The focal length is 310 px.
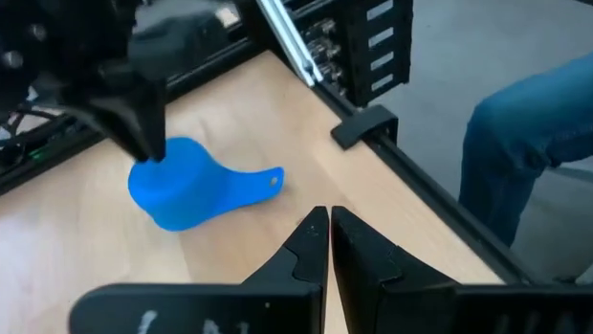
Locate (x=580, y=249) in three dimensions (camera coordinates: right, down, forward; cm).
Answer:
(72.3, 21.0, 76.7)

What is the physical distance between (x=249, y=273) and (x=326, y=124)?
155 mm

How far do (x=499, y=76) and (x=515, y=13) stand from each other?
464 mm

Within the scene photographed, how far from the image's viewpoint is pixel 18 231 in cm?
32.9

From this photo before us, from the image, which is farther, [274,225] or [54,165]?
[54,165]

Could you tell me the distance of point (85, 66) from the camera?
0.181 m

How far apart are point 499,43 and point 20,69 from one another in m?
1.640

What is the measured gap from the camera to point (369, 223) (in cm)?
23.1

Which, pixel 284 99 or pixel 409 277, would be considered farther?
pixel 284 99

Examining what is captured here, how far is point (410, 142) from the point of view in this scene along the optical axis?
44.35 inches

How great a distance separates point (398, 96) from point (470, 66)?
1.101 feet

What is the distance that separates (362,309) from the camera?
0.238 ft

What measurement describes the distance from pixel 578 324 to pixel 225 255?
236mm

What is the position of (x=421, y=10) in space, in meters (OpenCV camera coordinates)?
(0.669, -0.840, 1.649)

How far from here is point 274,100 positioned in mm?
347

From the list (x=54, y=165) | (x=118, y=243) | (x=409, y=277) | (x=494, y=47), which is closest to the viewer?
(x=409, y=277)

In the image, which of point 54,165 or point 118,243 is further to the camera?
point 54,165

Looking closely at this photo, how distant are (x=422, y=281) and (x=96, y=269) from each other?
301 millimetres

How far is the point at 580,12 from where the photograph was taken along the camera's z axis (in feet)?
4.277

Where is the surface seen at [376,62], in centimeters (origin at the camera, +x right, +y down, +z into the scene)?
(12.8, -16.7, 49.5)

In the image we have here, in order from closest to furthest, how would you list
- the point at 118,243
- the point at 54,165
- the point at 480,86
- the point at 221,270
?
the point at 221,270 < the point at 118,243 < the point at 54,165 < the point at 480,86

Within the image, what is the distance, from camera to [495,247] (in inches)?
7.71

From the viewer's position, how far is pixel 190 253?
0.256 metres
